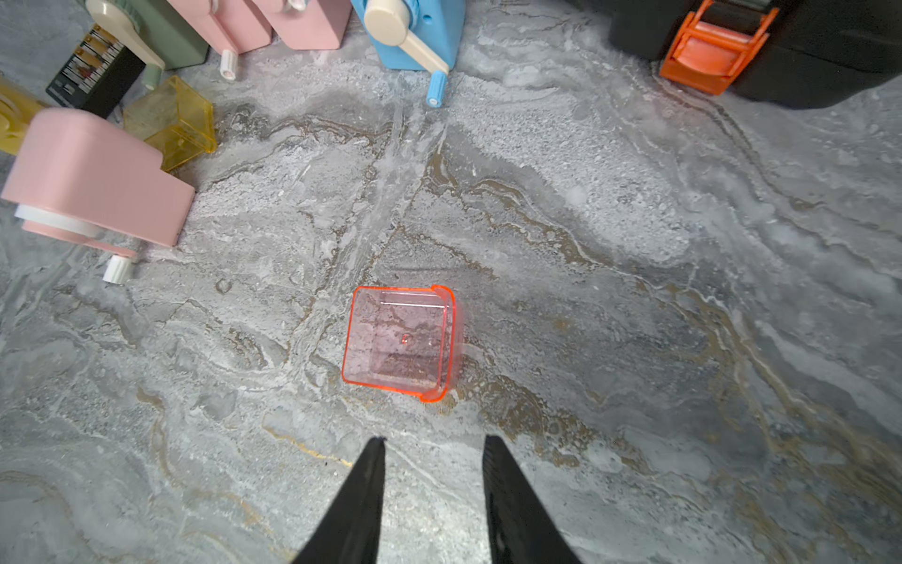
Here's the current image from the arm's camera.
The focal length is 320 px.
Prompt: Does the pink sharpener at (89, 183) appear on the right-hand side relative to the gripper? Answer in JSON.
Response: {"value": false}

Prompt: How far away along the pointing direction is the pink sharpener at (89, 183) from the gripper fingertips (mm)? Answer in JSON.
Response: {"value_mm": 135}

